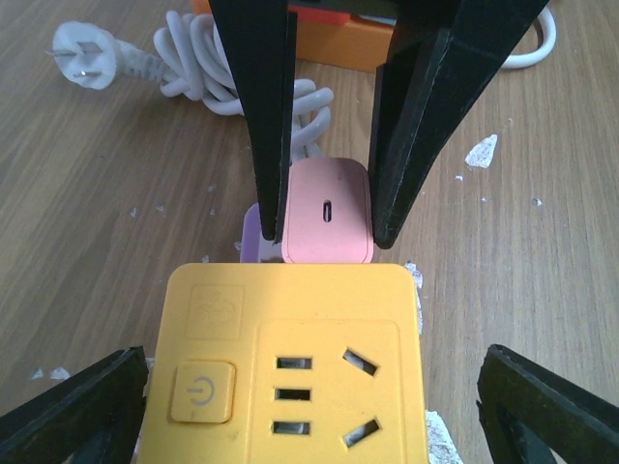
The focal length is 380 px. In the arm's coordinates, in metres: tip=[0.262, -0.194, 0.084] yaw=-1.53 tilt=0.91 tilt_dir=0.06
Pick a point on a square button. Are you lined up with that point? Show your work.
Square button: pixel (205, 382)
Where the gripper would land if lowered straight down: (311, 372)
Gap right in the image ≈ -0.022 m
Gap up in the image ≈ -0.004 m
Image right, in the arm's axes = (cos(yaw), sin(yaw)) = (cos(-1.53), sin(-1.53)) = (0.041, -0.999)
Image up, in the arm's axes = (-sin(yaw), cos(yaw)) = (0.999, 0.041)
Move = gap right × image right + gap up × image up = -0.022 × (0.041, -0.999) + (-0.004) × (0.999, 0.041) = (-0.005, 0.022) m
New position = tip + move = (0.262, -0.194) + (-0.005, 0.022) = (0.257, -0.172) m
Distance to move = √((-0.005)² + 0.022²) = 0.023 m
Lined up (within 0.02 m)? 0.023 ≥ 0.02, so no
